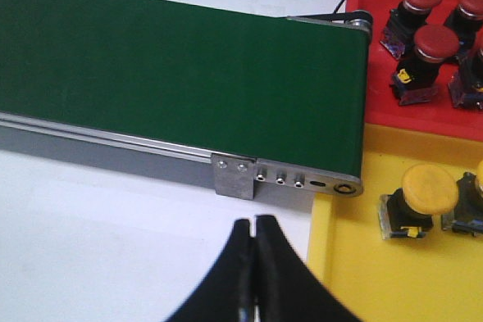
After turning the printed photo 360 degrees, which side of the yellow button at x=430, y=188 is the metal bracket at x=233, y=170 on, left or right?
[A] left
[B] right
A
Rotate the picture 270 degrees clockwise. Does the metal bracket end up below or above the yellow button at x=430, y=188?
[A] below
[B] above
A
